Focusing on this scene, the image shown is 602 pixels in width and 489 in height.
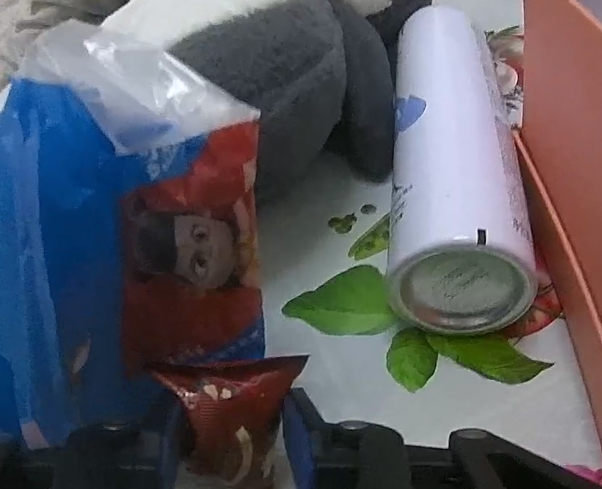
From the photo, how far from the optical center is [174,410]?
12.9 centimetres

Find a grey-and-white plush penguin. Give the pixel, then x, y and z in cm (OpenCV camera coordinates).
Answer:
(277, 39), at (-0.8, -8.7, 22.0)

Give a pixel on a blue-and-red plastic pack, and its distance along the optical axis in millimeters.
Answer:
[111, 265], 151 millimeters

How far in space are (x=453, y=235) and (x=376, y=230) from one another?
8.1cm

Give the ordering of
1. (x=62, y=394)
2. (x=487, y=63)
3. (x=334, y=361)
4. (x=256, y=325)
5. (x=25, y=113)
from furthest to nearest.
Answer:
(x=487, y=63), (x=334, y=361), (x=256, y=325), (x=62, y=394), (x=25, y=113)

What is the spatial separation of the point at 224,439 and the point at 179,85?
0.311 ft

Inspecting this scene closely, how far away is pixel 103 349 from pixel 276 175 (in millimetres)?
115

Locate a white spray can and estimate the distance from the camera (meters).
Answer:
(455, 186), 0.200 meters

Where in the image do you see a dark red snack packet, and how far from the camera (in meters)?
[231,427], 0.140 meters

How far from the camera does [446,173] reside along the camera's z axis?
20.6cm

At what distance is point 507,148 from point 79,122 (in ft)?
0.56

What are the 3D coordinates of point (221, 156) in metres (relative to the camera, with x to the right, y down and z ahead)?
(-0.020, -0.023, 0.136)

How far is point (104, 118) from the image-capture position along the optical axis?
0.13 metres

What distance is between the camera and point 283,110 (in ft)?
0.69

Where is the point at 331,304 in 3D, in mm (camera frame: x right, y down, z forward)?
(14, 26, 239)

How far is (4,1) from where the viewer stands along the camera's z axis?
1.728ft

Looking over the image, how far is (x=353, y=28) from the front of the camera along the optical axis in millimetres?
277

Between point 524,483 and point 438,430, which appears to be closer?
point 524,483

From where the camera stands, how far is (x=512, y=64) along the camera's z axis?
34.1cm

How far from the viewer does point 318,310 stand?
237 millimetres

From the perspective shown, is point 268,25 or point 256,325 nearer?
point 256,325
